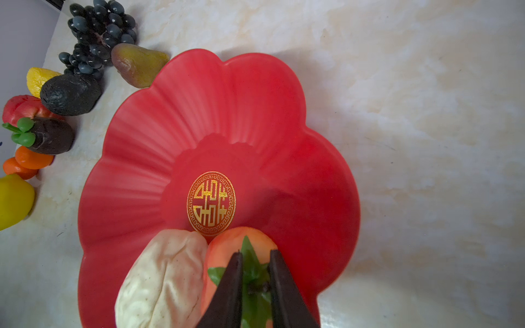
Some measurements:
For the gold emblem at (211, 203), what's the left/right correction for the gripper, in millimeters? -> left 47 millimeters
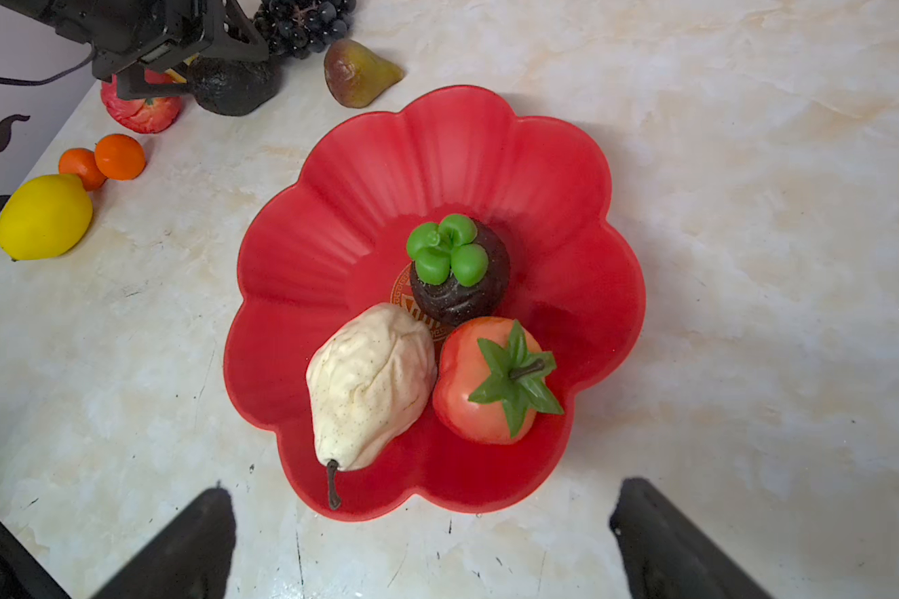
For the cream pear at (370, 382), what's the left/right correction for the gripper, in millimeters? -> left 30 millimeters
